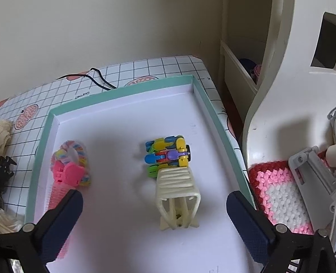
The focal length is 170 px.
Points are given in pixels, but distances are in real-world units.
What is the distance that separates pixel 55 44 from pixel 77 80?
0.470 ft

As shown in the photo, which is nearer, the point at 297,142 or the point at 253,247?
the point at 253,247

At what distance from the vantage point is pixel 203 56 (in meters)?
0.415

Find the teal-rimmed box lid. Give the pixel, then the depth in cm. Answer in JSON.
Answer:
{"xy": [122, 93], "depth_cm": 24.1}

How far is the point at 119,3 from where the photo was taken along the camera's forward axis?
0.286 meters

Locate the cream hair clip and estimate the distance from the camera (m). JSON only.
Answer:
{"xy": [177, 195], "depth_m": 0.113}

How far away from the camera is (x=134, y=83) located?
0.295 m

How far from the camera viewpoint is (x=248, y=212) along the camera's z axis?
0.262 ft

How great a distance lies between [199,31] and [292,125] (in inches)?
12.00

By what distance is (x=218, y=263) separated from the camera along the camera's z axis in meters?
0.124

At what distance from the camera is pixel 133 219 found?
6.12 inches

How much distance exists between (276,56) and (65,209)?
7.29 inches

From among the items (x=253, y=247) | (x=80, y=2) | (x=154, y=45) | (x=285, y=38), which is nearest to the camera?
(x=253, y=247)

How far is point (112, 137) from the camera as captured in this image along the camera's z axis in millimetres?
218

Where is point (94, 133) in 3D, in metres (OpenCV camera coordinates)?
(-0.100, -0.004, 0.224)

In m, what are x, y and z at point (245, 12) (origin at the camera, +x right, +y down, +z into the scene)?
(0.187, -0.288, 0.299)

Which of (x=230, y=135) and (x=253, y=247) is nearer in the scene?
(x=253, y=247)

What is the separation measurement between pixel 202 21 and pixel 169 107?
0.868 ft

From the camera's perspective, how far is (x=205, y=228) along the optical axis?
14.6 cm
